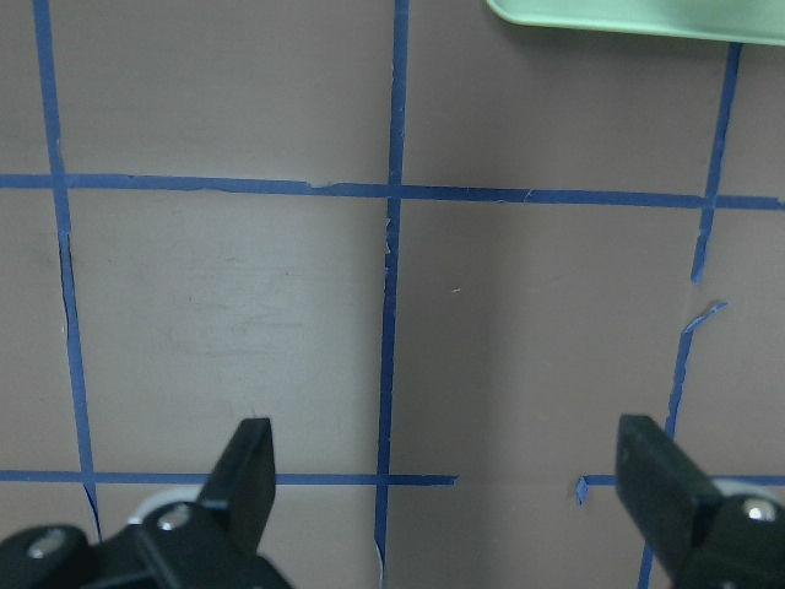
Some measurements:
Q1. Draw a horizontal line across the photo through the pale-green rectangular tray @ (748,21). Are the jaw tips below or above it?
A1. Below.

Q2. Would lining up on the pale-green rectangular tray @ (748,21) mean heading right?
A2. Yes.

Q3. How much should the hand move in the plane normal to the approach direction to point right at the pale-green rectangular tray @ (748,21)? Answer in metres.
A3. Right: 0.226 metres, then up: 0.175 metres.

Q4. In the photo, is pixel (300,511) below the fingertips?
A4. Yes.

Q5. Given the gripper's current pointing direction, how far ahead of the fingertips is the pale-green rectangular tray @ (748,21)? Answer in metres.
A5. Around 0.289 metres.

